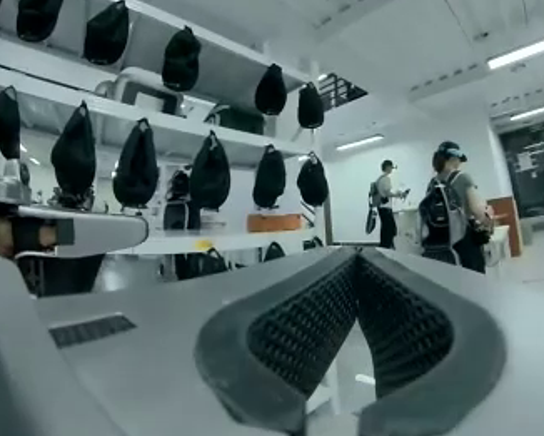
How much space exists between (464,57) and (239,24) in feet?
9.32

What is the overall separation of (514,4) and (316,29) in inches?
84.25

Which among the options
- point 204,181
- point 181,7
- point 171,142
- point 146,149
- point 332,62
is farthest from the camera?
point 332,62

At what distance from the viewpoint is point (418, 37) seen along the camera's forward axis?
189.8cm

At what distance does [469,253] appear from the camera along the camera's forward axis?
1311 millimetres

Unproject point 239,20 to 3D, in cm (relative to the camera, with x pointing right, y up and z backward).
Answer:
(-45.2, 183.2, -203.1)

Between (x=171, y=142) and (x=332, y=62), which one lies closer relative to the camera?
(x=171, y=142)

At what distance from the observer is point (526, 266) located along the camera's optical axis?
8.010 feet

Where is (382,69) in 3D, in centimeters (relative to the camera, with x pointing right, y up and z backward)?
(138.9, 190.1, -266.9)

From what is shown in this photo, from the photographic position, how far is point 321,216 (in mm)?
1309

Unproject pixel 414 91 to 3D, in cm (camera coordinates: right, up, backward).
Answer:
(212.5, 185.1, -306.1)

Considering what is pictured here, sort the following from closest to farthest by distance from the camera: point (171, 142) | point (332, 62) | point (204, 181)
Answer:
point (204, 181) < point (171, 142) < point (332, 62)

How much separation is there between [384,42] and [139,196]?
2726mm

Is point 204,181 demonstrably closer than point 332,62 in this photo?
Yes

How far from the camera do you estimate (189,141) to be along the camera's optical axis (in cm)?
108.1

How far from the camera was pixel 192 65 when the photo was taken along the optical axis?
0.88m

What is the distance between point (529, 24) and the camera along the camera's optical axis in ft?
3.93

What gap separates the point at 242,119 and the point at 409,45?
232.0 cm

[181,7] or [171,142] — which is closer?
[171,142]

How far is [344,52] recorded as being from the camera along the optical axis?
7.554ft

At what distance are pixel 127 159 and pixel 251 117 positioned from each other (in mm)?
698

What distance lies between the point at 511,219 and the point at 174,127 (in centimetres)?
459.2

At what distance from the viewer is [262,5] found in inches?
70.52
